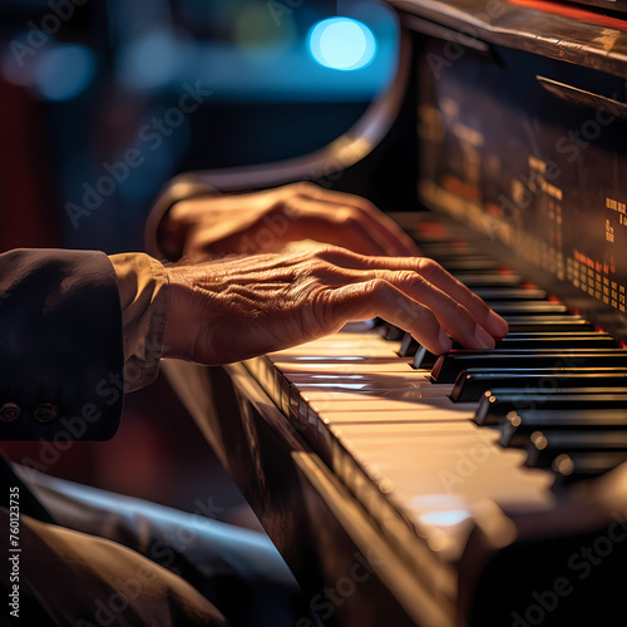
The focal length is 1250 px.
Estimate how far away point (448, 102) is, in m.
0.79
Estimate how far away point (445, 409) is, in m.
0.52
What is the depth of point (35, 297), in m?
0.53
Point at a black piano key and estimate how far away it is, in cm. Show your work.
Position in the image: (517, 345)
Edge pixels: (399, 353), (615, 340)
Size in pixels = √((615 − 399)² + (353 − 340)²) = 216 px
Actual size ≈ 10.0 cm
Distance from the camera = focal length × actual size / size in pixels = 1250 × 10.0 / 216 = 57.9 cm
